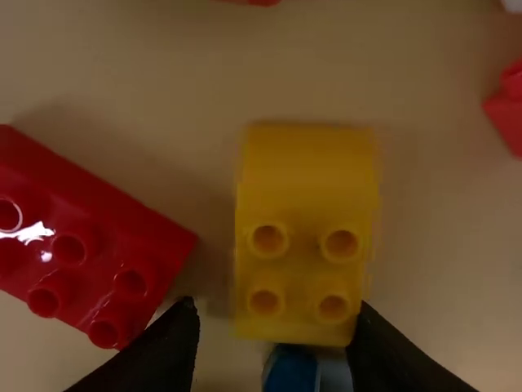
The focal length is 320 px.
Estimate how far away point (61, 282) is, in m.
0.08
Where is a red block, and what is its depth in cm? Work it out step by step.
Position in the image: (93, 260)
Edge pixels: (27, 304), (100, 180)
Apparent size = √((100 - 27)² + (304 - 180)²) = 144 px
Real size ≈ 3.6 cm
Distance from the camera = focal length × real size / apparent size = 320 × 3.6 / 144 = 8.0 cm
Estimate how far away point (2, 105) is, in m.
0.09
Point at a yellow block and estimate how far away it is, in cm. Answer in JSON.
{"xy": [307, 207], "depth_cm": 7.2}
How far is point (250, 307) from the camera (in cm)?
7.6
